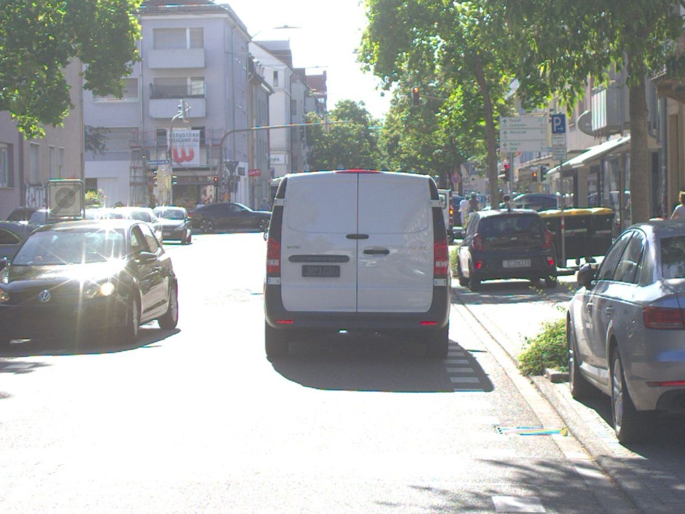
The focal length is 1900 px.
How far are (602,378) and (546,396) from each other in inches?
36.4

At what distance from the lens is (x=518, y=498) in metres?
10.2

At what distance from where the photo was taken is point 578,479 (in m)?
11.1

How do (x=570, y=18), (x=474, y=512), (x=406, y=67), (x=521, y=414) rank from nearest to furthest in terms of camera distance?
(x=474, y=512) → (x=521, y=414) → (x=570, y=18) → (x=406, y=67)

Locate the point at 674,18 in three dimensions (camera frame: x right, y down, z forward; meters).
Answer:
(2.87, -2.05, 16.48)

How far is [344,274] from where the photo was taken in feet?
60.0

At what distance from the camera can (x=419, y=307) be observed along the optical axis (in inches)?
715

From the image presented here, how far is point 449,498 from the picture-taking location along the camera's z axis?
1029 centimetres

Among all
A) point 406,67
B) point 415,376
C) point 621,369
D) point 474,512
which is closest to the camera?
point 474,512

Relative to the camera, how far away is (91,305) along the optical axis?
70.7 ft

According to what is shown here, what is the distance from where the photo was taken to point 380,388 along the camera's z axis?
52.5 ft

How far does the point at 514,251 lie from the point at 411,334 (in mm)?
15803

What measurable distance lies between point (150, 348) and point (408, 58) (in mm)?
20332

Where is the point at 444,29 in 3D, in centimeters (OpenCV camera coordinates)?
(228, -503, 4218)

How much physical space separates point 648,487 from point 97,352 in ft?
34.6

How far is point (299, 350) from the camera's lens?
733 inches

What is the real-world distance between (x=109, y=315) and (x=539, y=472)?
36.3 ft

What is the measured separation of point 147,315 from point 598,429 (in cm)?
957

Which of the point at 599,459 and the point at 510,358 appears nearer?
the point at 599,459

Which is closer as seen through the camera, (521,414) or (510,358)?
(521,414)

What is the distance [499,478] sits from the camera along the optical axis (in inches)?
435

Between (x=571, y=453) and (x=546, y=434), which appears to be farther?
(x=546, y=434)

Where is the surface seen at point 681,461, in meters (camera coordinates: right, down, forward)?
(2.06, 1.23, 11.56)
